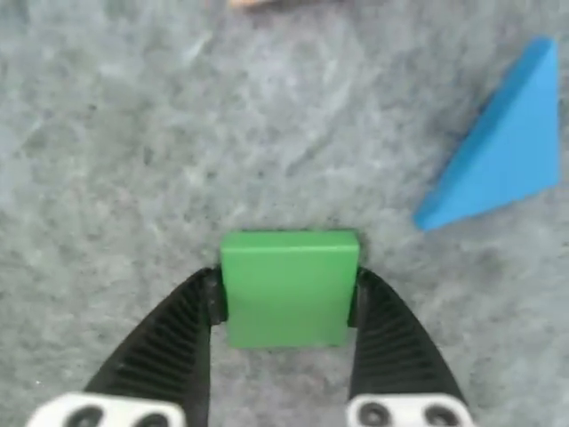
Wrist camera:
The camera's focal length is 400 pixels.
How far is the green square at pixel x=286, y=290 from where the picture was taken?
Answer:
I'd say 0.107 meters.
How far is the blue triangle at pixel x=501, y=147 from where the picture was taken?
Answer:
I'd say 0.090 meters.
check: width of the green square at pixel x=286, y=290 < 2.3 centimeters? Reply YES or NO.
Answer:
NO
